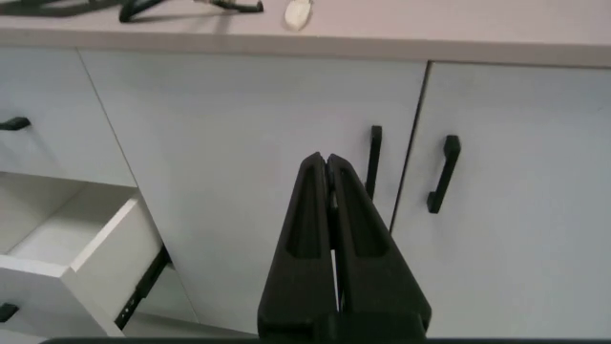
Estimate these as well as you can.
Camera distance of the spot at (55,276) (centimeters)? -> Its depth is about 38.5 cm.
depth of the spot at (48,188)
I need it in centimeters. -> I'd estimate 69.1 cm.
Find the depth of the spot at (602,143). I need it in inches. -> Roughly 13.7 in from the viewpoint.
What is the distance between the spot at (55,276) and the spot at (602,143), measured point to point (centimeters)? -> It comes to 66.5 cm.
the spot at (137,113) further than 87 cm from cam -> No.
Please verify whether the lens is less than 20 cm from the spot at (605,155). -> No.
